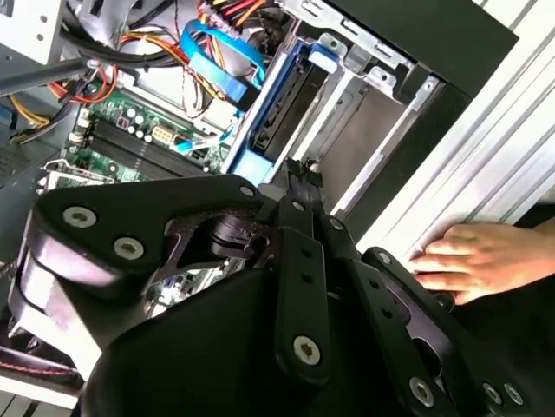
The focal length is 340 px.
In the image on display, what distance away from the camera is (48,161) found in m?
0.35

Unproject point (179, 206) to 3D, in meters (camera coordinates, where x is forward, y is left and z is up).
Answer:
(0.090, 0.026, 0.000)

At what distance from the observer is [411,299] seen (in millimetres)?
108

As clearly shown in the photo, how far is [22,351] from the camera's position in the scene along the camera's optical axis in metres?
0.32

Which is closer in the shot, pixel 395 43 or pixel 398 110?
pixel 395 43

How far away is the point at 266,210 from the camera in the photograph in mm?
120

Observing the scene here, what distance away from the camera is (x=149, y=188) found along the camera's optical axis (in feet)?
0.29

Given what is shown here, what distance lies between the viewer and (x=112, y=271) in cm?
6.5

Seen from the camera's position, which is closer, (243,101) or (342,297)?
(342,297)

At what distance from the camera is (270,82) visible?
0.695 feet

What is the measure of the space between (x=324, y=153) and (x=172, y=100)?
0.564 feet

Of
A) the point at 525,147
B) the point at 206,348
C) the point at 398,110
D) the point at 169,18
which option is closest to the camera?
the point at 206,348

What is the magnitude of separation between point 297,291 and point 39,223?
5.4 cm

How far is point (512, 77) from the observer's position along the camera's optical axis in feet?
1.15

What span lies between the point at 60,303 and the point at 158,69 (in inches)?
12.62

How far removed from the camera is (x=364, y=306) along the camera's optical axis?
0.09 metres

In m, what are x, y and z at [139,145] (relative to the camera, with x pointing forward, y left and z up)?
(0.357, 0.143, 0.064)

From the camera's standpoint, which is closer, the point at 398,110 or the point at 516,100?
the point at 398,110

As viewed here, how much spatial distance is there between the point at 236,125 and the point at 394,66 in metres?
0.15

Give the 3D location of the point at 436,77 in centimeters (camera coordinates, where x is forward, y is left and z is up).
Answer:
(19.1, -9.0, 7.2)

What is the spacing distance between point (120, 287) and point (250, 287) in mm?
29

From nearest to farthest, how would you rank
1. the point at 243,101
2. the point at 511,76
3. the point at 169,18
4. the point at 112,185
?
1. the point at 112,185
2. the point at 243,101
3. the point at 169,18
4. the point at 511,76

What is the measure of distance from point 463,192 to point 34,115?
0.46 m
